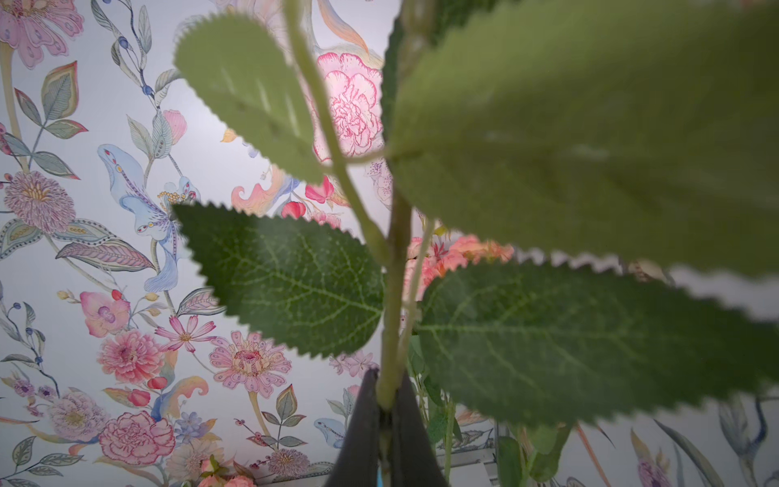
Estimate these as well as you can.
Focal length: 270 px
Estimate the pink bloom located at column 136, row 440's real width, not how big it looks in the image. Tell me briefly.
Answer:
roughly 151 mm
